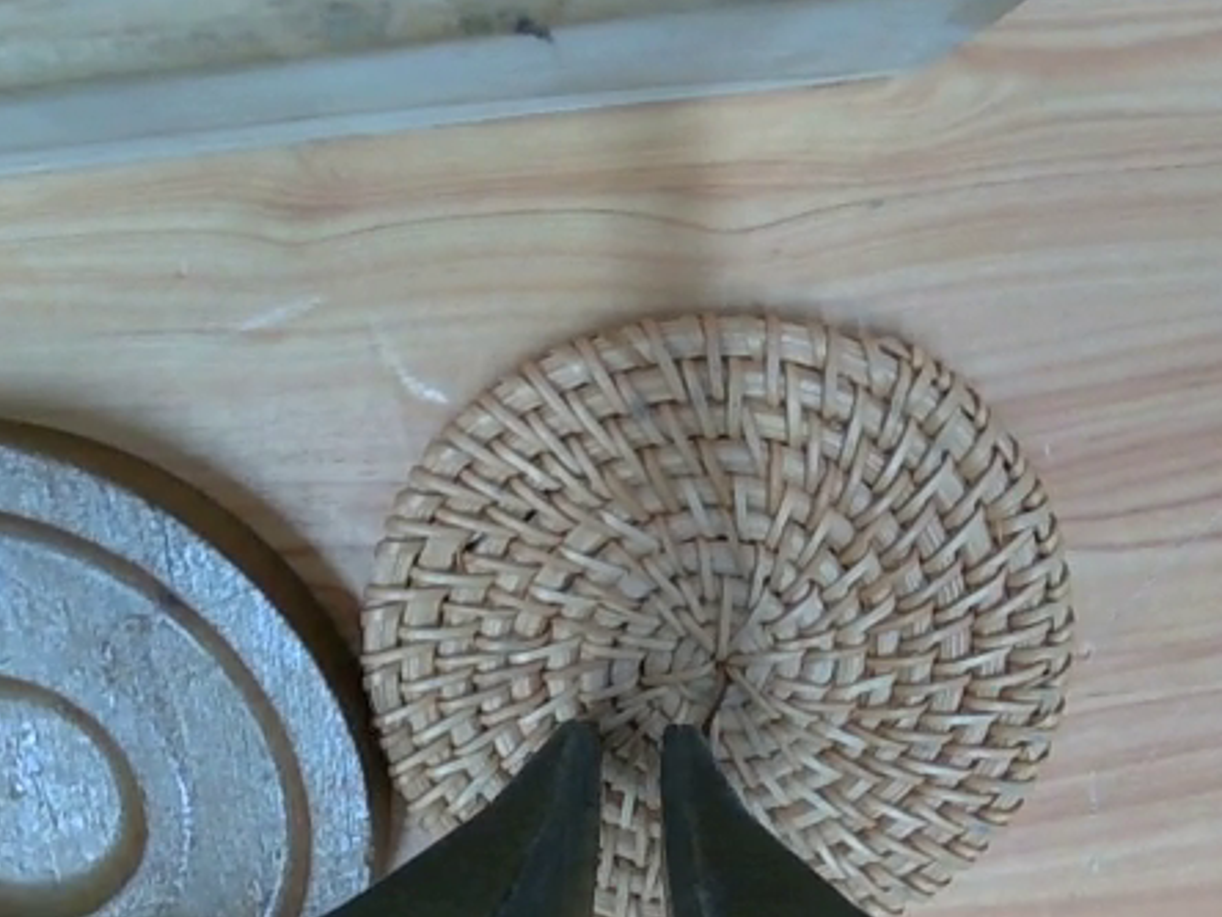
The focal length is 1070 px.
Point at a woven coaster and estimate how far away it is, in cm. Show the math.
Pixel: (772, 530)
Endpoints: (366, 677), (1065, 572)
Size in the image = sqrt((1065 - 366)^2 + (677 - 572)^2) = 707 px
True size ≈ 9.9 cm
Distance from the camera = focal length * true size / size in the image = 1070 * 9.9 / 707 = 15.0 cm
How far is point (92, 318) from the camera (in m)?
0.139
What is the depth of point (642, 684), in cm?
15.1
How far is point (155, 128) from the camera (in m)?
0.110
